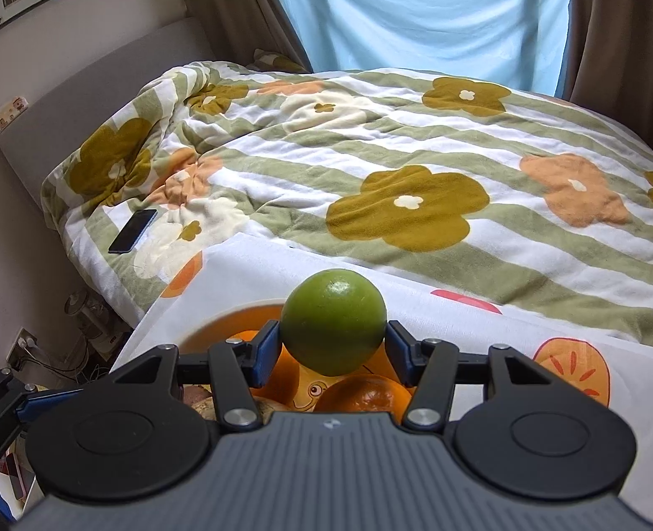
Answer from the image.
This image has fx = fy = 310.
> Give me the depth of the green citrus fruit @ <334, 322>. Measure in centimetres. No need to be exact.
Roughly 13 centimetres.
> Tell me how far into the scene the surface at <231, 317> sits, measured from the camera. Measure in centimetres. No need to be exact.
Roughly 21 centimetres.
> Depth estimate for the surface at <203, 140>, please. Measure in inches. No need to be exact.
Roughly 33 inches.
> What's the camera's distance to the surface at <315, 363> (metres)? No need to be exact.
Roughly 0.13 metres.
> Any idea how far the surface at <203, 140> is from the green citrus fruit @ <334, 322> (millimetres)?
Roughly 895 millimetres.
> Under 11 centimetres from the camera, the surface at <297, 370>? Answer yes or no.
No.
